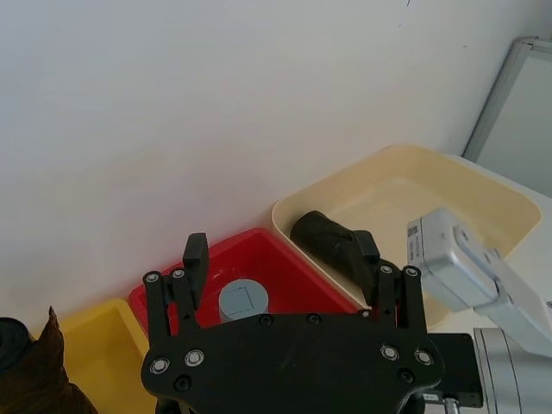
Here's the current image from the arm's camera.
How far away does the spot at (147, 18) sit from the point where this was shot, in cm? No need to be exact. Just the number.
25
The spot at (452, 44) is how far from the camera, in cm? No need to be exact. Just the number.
57
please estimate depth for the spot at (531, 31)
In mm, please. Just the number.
763
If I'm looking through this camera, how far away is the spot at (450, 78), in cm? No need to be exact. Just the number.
63
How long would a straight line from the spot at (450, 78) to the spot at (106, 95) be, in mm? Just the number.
603
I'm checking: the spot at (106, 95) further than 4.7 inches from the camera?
Yes
